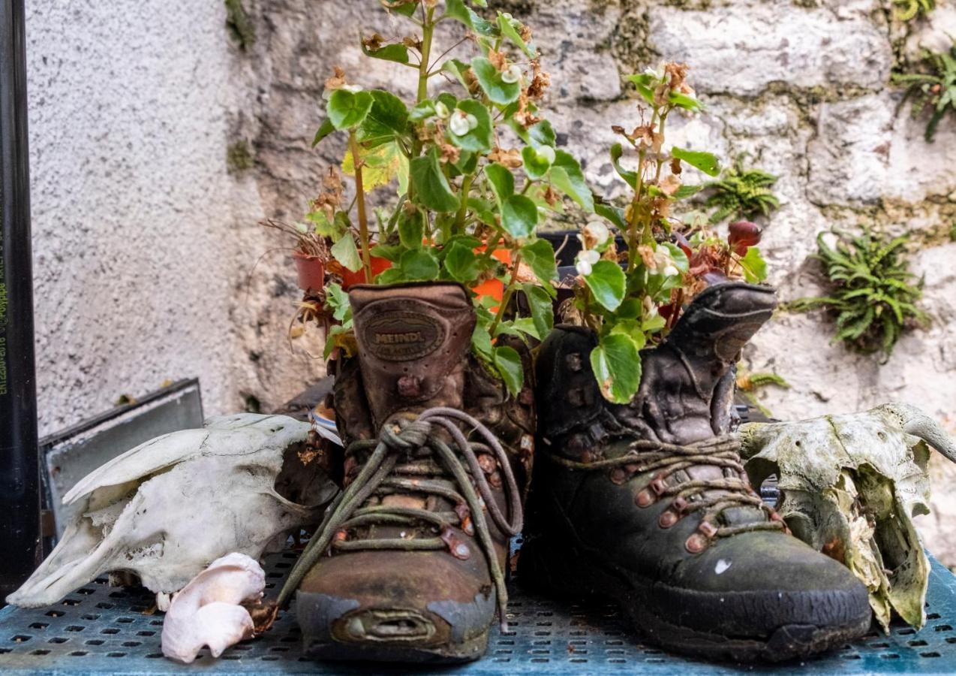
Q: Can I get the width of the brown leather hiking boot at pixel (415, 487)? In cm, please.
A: 10.1 cm
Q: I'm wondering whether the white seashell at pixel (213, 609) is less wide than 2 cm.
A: No
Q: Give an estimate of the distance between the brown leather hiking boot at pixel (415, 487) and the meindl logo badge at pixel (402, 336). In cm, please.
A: 8.5 cm
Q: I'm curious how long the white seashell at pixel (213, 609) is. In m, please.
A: 0.070 m
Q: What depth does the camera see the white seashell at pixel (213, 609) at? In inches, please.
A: 28.2 in
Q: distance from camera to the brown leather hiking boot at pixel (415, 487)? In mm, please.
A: 741 mm
